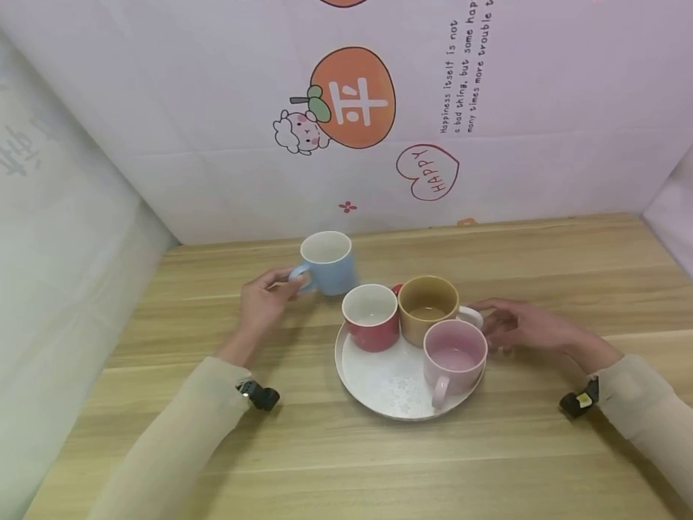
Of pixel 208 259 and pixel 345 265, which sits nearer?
pixel 345 265

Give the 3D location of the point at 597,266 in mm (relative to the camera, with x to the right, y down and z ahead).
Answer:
(461, 14, 602)

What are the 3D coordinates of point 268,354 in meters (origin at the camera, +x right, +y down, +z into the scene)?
(-0.125, 0.171, 0.591)

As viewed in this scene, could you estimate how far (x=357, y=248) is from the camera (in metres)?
0.719

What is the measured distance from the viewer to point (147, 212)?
0.741 meters

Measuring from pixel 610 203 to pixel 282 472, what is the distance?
0.782 meters

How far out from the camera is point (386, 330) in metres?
0.520

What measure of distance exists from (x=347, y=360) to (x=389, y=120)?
0.419m

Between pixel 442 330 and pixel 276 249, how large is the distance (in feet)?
1.485

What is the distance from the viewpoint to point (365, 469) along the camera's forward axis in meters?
0.447

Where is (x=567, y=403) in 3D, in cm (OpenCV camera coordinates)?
(28.9, 21.1, 43.4)

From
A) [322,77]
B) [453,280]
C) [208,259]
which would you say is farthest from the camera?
[208,259]

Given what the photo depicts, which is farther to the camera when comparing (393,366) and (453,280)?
(453,280)

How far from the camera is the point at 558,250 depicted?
0.639 meters

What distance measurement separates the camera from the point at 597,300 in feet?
1.838

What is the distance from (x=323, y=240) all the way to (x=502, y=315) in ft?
1.007

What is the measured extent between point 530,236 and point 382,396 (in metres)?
0.456

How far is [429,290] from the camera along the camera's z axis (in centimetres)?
50.0

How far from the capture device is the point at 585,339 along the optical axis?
0.412m

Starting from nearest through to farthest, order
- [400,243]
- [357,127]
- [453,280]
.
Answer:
[357,127]
[453,280]
[400,243]

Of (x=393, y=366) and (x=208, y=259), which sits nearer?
(x=393, y=366)

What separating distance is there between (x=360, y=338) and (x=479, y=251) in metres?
0.309

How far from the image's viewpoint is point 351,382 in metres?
0.514
